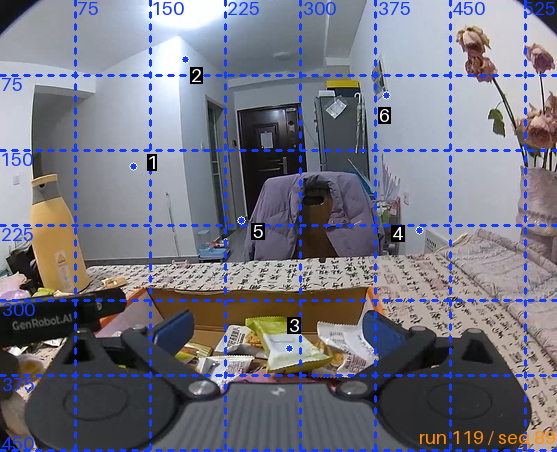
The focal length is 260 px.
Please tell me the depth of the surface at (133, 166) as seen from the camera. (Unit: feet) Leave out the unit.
8.3
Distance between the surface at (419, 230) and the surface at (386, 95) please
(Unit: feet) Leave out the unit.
3.8
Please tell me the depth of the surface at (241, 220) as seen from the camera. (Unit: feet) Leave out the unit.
15.1
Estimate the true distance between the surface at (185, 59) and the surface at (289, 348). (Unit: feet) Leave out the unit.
10.9
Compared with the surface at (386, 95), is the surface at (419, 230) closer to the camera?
Yes
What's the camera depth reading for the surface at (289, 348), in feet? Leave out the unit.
0.7
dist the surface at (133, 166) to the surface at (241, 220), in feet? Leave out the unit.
7.6
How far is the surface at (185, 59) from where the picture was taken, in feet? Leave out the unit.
7.5
